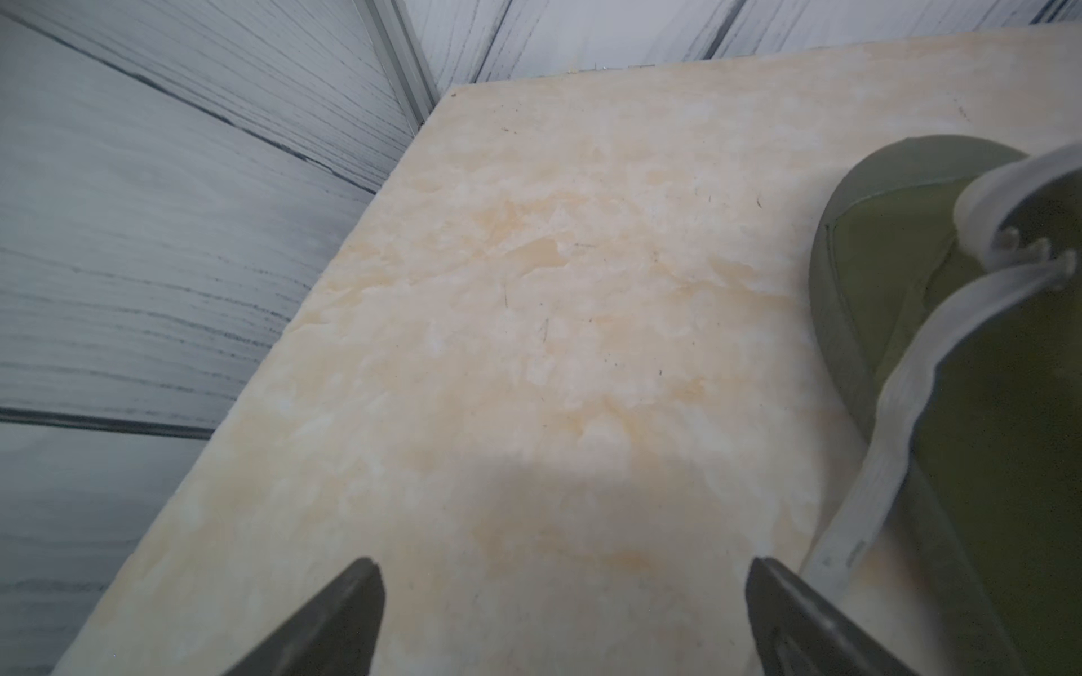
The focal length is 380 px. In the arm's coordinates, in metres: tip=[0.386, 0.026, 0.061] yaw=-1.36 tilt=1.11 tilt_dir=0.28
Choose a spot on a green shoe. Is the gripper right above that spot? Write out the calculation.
Green shoe: at (869, 271)
Going straight down, the gripper lands at: (574, 596)
Offset right in the picture ≈ 0.125 m
Offset up in the picture ≈ 0.099 m
Picture right, in the arm's axes = (cos(yaw), sin(yaw)) = (cos(-1.36), sin(-1.36)) = (0.209, -0.978)
Picture up, in the arm's axes = (-sin(yaw), cos(yaw)) = (0.978, 0.209)
Move = offset right × picture right + offset up × picture up = 0.125 × (0.209, -0.978) + 0.099 × (0.978, 0.209) = (0.123, -0.102) m
Target = tip + move = (0.386, 0.026) + (0.123, -0.102) = (0.509, -0.076) m
Distance to move = √(0.123² + (-0.102)²) = 0.160 m
Lined up (within 0.02 m)? 0.160 ≥ 0.02, so no
